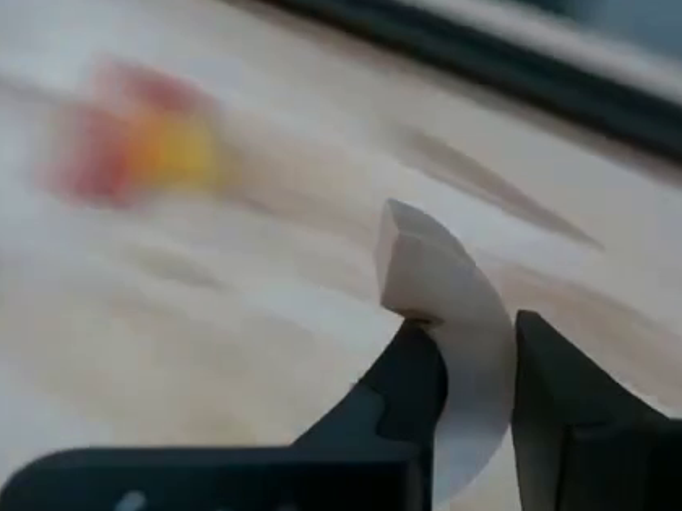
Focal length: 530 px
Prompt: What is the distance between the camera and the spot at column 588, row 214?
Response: approximately 224 mm

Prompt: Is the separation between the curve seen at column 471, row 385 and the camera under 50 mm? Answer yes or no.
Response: no

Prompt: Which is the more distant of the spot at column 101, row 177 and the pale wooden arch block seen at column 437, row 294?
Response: the spot at column 101, row 177

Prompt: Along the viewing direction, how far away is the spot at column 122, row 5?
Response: approximately 318 mm

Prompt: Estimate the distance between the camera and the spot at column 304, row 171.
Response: approximately 266 mm

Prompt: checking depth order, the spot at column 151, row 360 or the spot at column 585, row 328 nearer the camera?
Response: the spot at column 585, row 328

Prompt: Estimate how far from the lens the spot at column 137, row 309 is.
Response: approximately 275 mm

